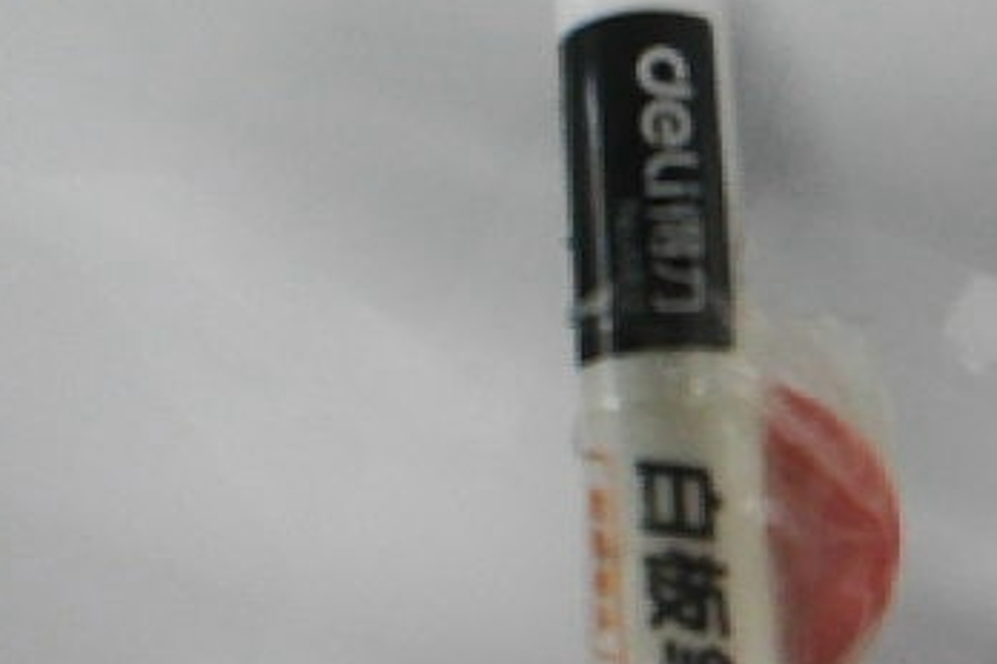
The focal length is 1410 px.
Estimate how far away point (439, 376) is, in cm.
22.0
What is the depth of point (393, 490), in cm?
24.3
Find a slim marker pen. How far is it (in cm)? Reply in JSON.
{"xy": [671, 413], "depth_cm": 11.6}
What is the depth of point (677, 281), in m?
0.118
